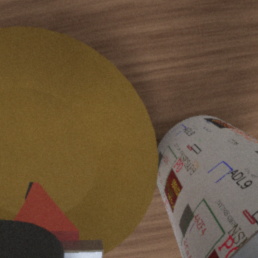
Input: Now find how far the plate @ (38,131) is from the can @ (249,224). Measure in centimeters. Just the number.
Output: 14.1
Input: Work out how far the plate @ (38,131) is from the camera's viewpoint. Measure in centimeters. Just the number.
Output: 16.4
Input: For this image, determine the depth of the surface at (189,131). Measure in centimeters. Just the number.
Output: 14.7
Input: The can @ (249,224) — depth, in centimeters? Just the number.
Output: 6.5
